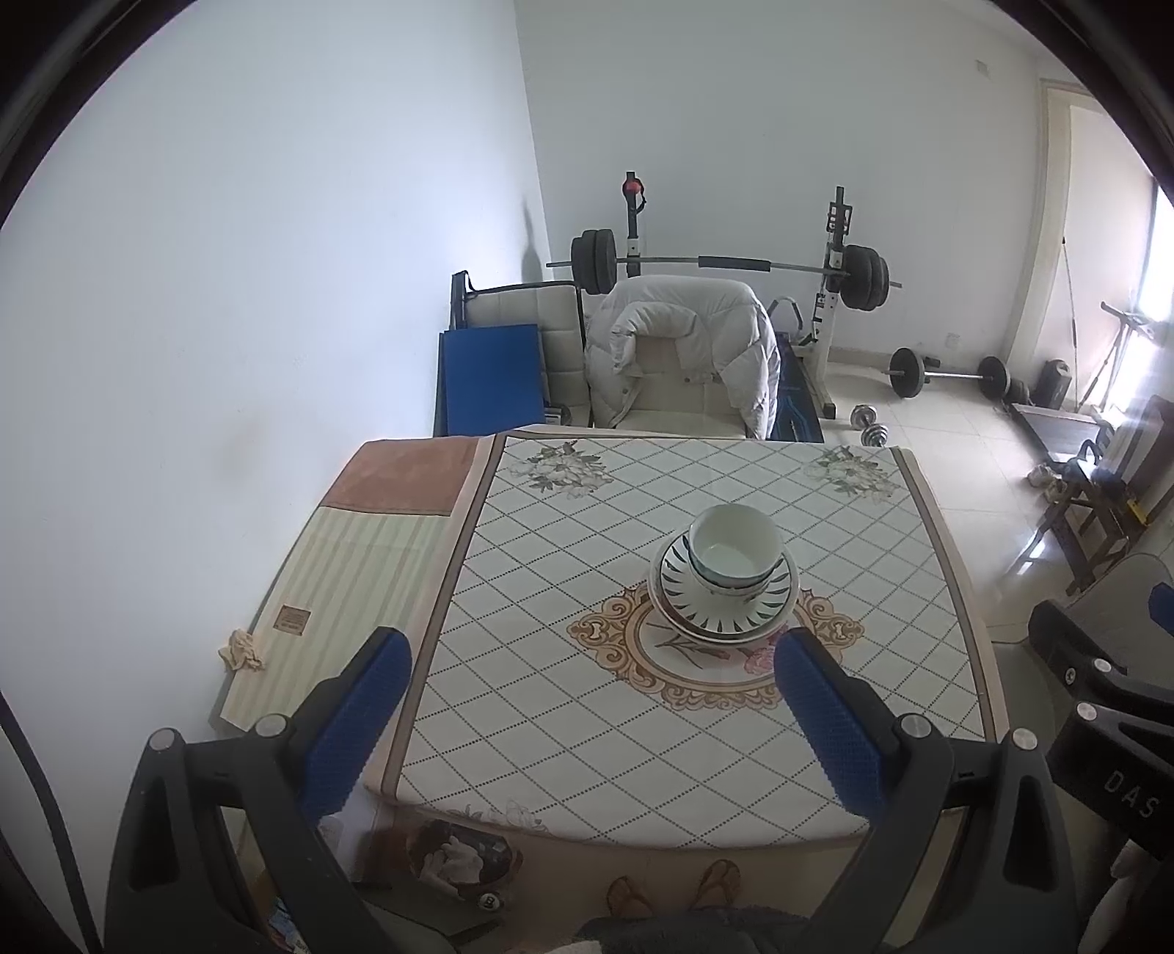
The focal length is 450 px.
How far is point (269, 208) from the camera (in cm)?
50.8
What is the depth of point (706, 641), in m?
0.498
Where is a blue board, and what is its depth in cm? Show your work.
Position in the image: (491, 369)
Edges: (442, 384), (540, 377)
Apparent size = √((540 - 442)² + (384 - 377)²) = 98 px
Real size ≈ 28.5 cm
Depth = focal length · real size / apparent size = 450 · 28.5 / 98 = 130.9 cm
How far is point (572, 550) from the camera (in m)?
0.663
